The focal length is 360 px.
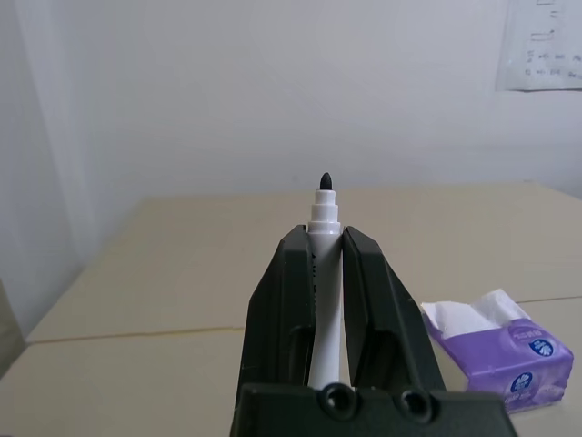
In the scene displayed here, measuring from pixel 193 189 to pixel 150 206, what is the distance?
0.461ft

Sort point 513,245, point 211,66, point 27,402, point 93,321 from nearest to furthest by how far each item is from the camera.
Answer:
point 27,402 < point 93,321 < point 513,245 < point 211,66

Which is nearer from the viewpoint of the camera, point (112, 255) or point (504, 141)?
point (112, 255)

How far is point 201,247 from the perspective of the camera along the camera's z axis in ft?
2.167

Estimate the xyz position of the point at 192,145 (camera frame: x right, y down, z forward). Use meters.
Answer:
(-0.257, -0.199, 0.941)

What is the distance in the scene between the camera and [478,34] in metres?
0.898

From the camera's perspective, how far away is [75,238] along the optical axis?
1003mm

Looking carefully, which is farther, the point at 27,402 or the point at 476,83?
the point at 476,83

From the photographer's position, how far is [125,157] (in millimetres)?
937

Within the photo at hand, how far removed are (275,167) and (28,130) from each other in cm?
59.9

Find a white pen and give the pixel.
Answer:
(325, 274)

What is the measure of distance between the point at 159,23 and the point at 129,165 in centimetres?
35.5

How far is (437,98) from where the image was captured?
3.106ft

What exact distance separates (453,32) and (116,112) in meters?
0.864

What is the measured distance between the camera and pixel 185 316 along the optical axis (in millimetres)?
479

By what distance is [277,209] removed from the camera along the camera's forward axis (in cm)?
81.8

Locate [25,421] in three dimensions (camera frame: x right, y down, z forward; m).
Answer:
(-0.250, 0.189, 0.339)

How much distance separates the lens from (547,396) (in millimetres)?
338
